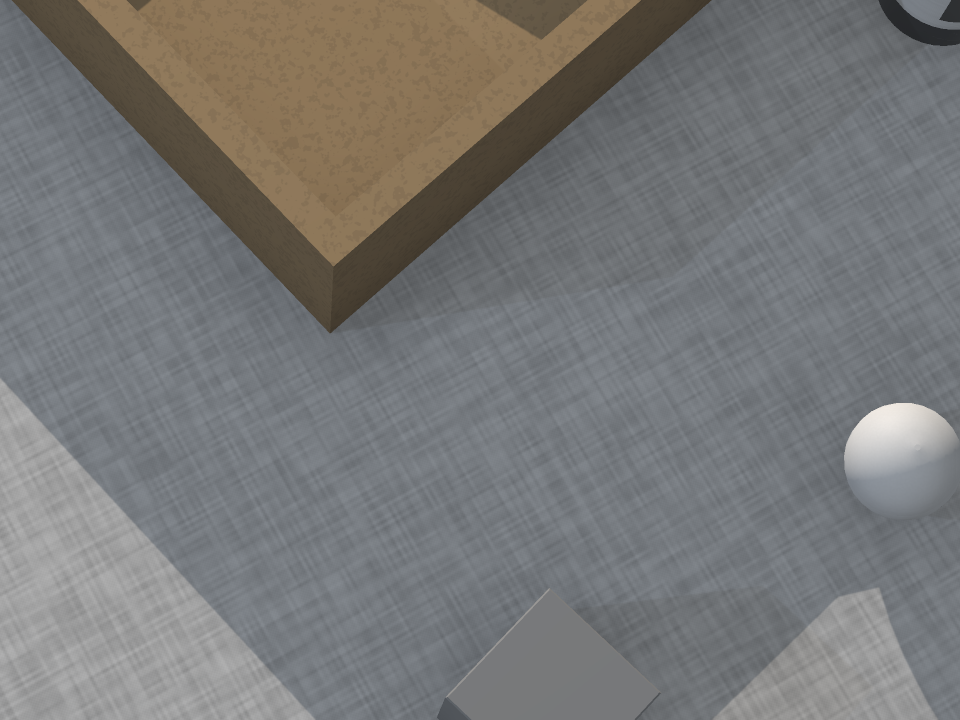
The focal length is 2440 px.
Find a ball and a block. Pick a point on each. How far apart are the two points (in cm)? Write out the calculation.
Ball: pixel (903, 461), depth: about 80.8 cm
Block: pixel (550, 674), depth: about 77.0 cm
Offset across the image: about 13.5 cm
Depth offset = 80.8 - 77.0 = 3.8 cm
Straight-line distance = sqrt(offset across the image^2 + depth offset^2) = sqrt(13.5^2 + 3.8^2) = 14.0 cm
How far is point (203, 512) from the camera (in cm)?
82.6
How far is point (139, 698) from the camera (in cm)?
80.7
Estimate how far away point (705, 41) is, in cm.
88.7
